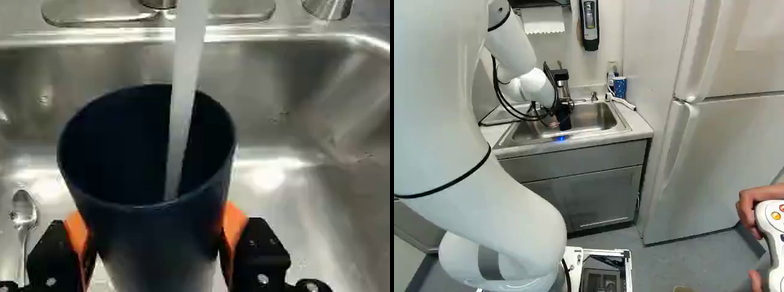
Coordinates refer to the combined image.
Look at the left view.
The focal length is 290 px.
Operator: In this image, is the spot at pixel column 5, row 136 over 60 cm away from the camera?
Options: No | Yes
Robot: No
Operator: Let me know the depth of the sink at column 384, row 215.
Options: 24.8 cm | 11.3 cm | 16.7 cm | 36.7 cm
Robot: 36.7 cm
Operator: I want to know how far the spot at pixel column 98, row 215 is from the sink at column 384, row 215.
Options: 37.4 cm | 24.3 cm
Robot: 37.4 cm
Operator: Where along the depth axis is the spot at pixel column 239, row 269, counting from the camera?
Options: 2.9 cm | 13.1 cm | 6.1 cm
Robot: 13.1 cm
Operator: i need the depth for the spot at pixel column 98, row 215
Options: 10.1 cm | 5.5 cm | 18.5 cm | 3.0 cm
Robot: 10.1 cm
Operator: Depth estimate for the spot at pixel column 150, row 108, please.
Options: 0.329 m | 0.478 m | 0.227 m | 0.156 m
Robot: 0.156 m
